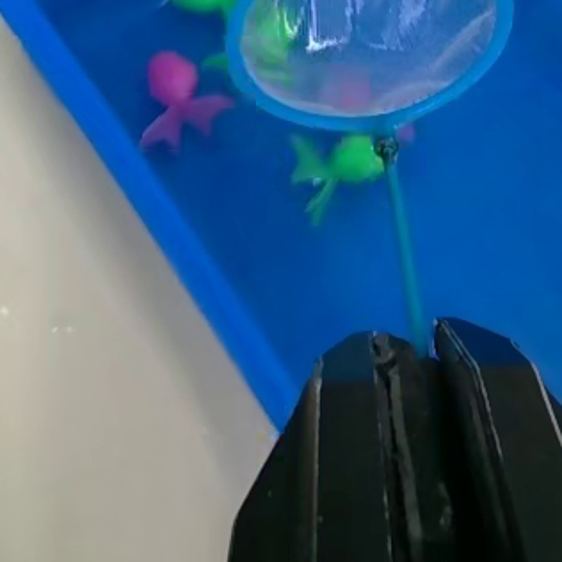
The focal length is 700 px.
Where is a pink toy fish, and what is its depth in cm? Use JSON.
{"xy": [175, 77], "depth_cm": 24.0}
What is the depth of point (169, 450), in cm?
23.3
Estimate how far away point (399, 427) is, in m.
0.07
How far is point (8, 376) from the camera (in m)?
0.24
